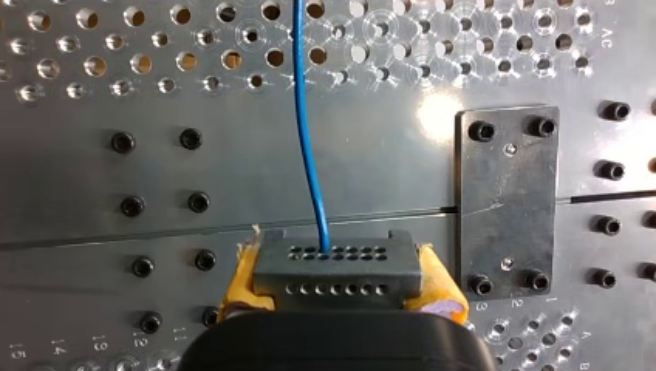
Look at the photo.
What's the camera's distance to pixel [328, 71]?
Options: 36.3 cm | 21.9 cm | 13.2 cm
21.9 cm
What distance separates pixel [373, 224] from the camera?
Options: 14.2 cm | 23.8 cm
23.8 cm
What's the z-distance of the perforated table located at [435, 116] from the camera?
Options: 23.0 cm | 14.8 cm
23.0 cm
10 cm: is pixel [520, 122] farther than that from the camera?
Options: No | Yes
Yes
